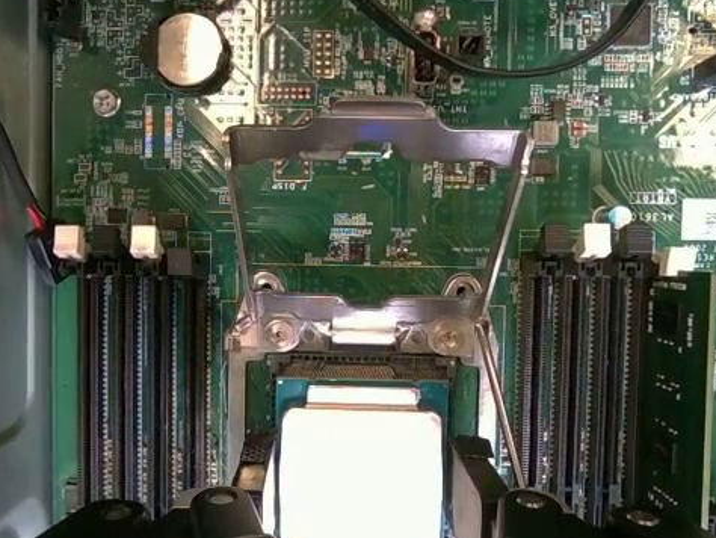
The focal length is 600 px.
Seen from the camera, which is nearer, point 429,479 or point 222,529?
point 222,529

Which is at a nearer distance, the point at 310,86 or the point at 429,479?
the point at 429,479

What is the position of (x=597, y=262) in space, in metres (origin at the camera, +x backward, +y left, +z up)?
(-0.157, -0.061, 0.002)

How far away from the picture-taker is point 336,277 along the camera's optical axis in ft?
0.554

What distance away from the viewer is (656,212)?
171 millimetres

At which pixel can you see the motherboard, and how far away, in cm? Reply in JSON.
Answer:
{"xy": [388, 233], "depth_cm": 16.9}

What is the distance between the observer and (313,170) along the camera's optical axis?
168mm

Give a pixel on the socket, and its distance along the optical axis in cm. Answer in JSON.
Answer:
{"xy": [351, 337], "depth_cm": 16.3}

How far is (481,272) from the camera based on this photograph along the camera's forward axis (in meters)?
0.170

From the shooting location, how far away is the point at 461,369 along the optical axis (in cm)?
16.8

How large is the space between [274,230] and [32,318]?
0.072 metres

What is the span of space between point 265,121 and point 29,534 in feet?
0.446

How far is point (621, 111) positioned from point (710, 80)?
0.024 metres

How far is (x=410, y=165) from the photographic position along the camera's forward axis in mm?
169

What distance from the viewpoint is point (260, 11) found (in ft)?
0.547

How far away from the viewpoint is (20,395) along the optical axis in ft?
0.507

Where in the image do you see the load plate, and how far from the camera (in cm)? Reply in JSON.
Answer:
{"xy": [379, 139], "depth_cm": 11.6}

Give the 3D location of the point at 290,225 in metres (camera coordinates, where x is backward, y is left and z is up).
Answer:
(-0.168, 0.019, 0.012)

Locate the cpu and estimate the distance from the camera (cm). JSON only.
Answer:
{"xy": [363, 490], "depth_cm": 14.0}

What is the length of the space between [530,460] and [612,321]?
4.5 centimetres

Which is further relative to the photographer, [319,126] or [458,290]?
[458,290]
